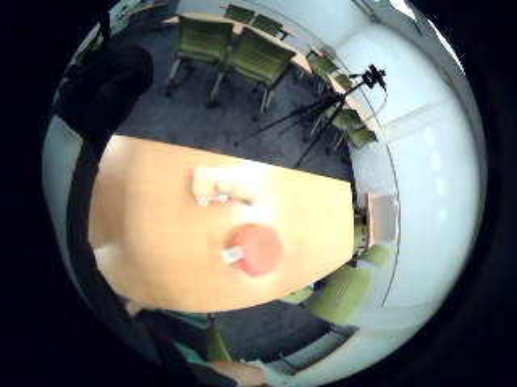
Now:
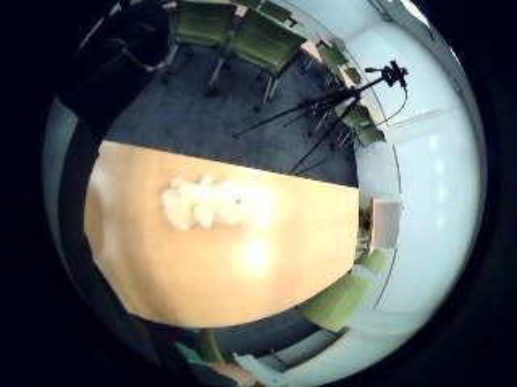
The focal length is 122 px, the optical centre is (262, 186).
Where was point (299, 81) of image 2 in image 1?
[293, 91]
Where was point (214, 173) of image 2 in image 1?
[226, 164]
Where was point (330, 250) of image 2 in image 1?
[326, 236]
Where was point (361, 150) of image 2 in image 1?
[355, 152]
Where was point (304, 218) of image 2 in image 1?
[299, 203]
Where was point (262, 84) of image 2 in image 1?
[258, 96]
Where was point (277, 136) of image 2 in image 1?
[274, 142]
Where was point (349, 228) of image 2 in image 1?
[346, 215]
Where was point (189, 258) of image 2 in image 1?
[205, 232]
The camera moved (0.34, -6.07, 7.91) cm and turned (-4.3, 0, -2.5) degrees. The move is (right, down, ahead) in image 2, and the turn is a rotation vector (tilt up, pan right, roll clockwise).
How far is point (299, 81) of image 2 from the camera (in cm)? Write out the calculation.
Same point in image 1: (293, 91)
Lens distortion: too large to triangulate
Estimated depth ≈ 151.6 cm
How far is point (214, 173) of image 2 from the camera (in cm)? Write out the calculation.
Same point in image 1: (226, 164)
Lens distortion: small
With the camera's turn undone = (226, 164) rotated by (4.3, 0, 2.5) degrees = (227, 153)
Shift in y = 153 − 173 = -20 px
Pixels from centre = 153 − 186 = -33 px
Depth = (focal length × move down − pixels from centre × move ahead) ÷ shift = (122 × (-6.07) − (-33) × 7.91) ÷ (-20) = (-740.54 − (-261.03)) ÷ (-20) = -479.51 ÷ (-20) = 24.0 cm
